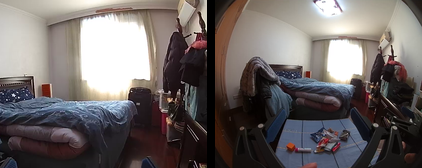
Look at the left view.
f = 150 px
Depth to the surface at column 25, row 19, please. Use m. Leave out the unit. 2.925
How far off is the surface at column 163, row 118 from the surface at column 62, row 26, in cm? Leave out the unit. 314.1
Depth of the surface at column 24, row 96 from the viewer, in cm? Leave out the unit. 238.8
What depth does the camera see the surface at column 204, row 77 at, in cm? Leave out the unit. 93.6
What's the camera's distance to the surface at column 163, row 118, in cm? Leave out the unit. 242.2
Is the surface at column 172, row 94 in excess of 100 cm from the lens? Yes
